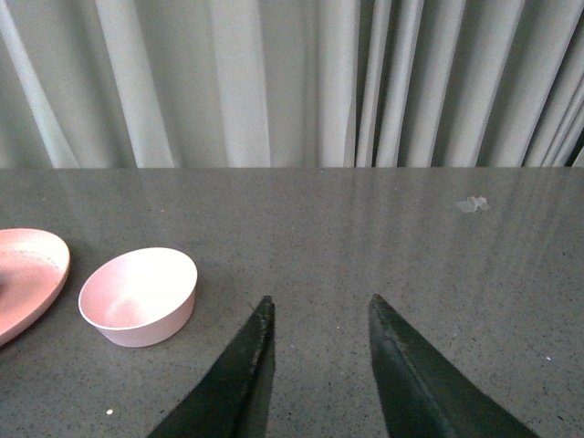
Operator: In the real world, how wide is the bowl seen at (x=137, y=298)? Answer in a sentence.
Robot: The breadth of the bowl seen at (x=137, y=298) is about 4.6 in.
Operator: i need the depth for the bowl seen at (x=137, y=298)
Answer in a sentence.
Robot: From the viewpoint of this photo, the bowl seen at (x=137, y=298) is 16.3 in away.
